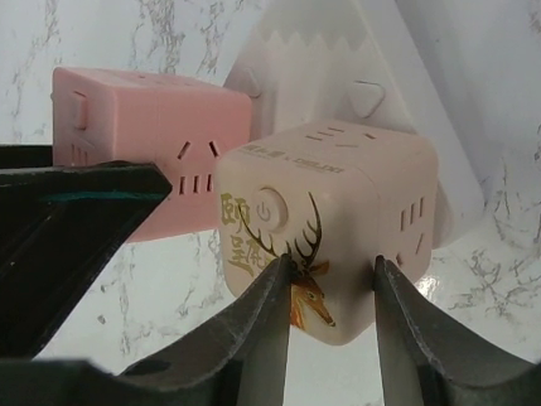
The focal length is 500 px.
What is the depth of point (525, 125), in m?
0.199
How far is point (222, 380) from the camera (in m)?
0.067
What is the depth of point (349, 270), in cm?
13.9
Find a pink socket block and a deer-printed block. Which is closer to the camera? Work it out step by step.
Pink socket block: pixel (174, 122), depth ≈ 18.2 cm
Deer-printed block: pixel (332, 194), depth ≈ 13.2 cm
Depths: 13.2 < 18.2
Closer: deer-printed block
